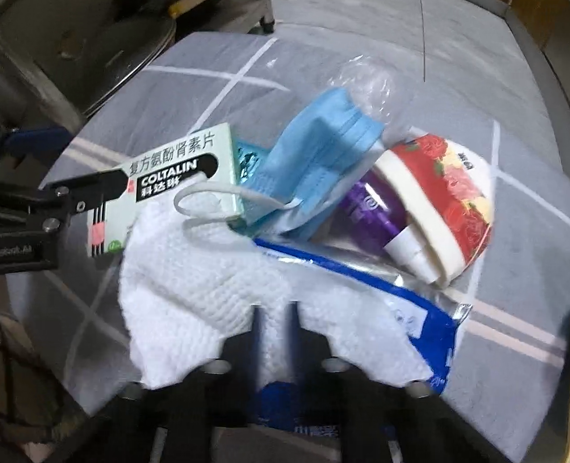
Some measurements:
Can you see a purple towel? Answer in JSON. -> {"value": false}
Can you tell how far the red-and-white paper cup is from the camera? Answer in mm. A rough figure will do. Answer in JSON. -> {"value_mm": 147}
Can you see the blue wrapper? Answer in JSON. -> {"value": true}
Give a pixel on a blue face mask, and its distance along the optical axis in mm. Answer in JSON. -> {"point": [316, 148], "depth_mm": 128}
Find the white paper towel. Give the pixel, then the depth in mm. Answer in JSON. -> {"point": [200, 281], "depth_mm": 122}
